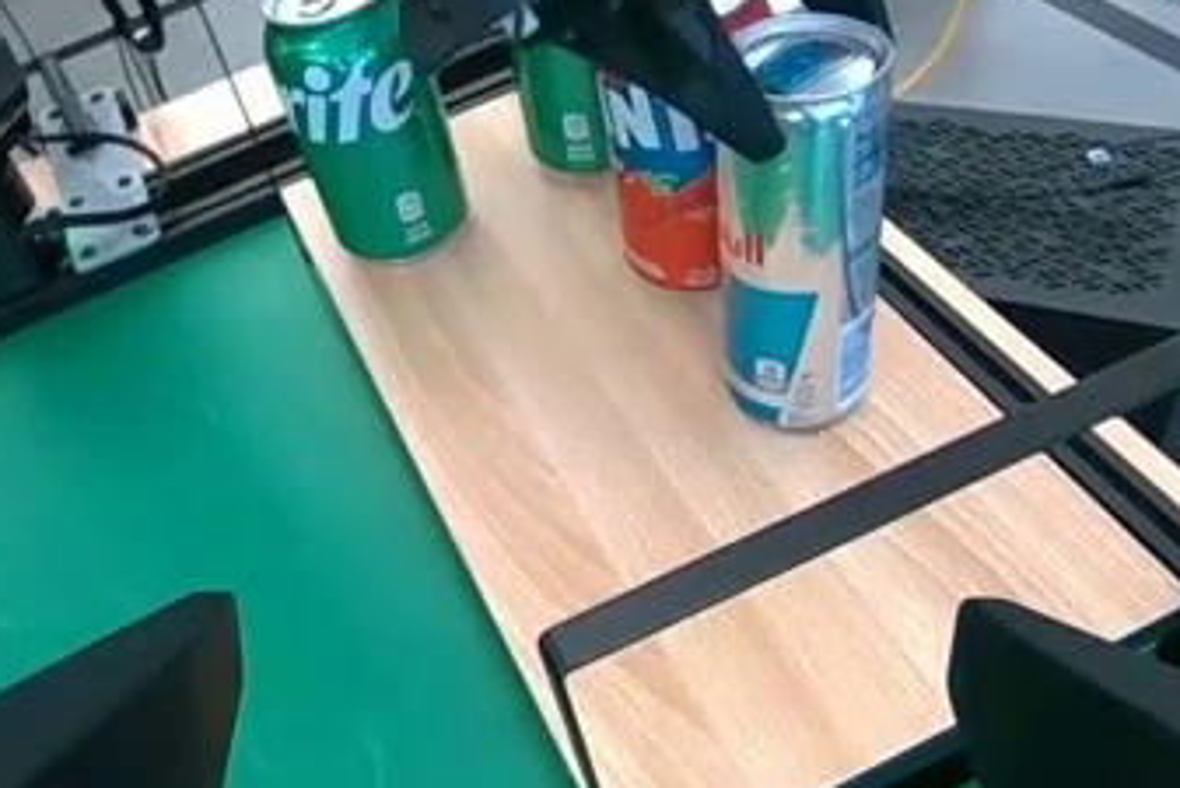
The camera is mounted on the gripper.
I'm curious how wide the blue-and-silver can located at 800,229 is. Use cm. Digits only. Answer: 4.9
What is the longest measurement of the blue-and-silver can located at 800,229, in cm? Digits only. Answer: 14.2
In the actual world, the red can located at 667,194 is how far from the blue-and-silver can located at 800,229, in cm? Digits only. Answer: 9.3
